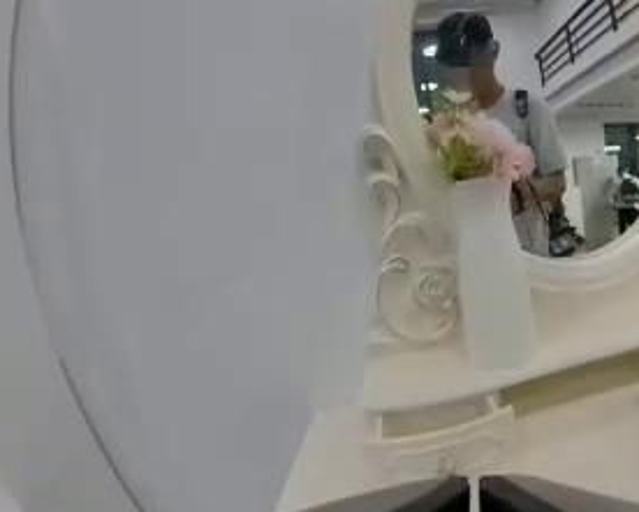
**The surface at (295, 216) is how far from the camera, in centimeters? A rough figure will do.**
55

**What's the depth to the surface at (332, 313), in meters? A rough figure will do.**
0.55

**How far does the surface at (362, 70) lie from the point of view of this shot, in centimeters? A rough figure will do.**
48

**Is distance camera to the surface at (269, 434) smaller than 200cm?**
Yes.

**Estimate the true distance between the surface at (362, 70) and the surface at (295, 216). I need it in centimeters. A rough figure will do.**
23

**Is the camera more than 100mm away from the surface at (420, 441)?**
Yes.

